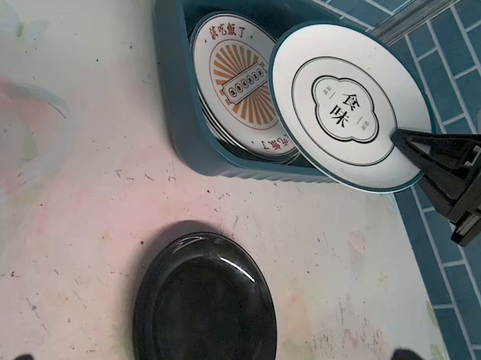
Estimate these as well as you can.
the cream plate @ (231, 43) compared to the white teal-rimmed plate @ (348, 94), nearer: the white teal-rimmed plate
width of the white teal-rimmed plate @ (348, 94): 17.7 cm
range to the black plate @ (202, 309): 32.2 cm
